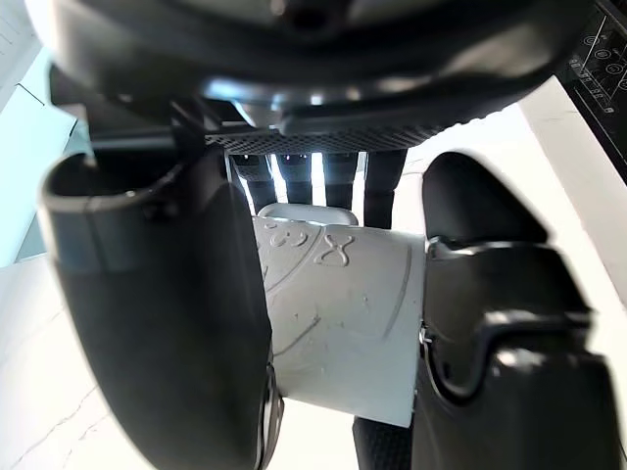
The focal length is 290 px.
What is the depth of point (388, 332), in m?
0.084
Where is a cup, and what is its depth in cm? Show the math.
Location: (333, 314)
Edges: (324, 407), (341, 224)
Size in the image = √((341 - 324)² + (407 - 224)²) = 184 px
True size ≈ 5.7 cm
Depth = focal length · true size / size in the image = 290 · 5.7 / 184 = 9.0 cm
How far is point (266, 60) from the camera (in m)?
0.045
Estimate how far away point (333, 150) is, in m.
0.083
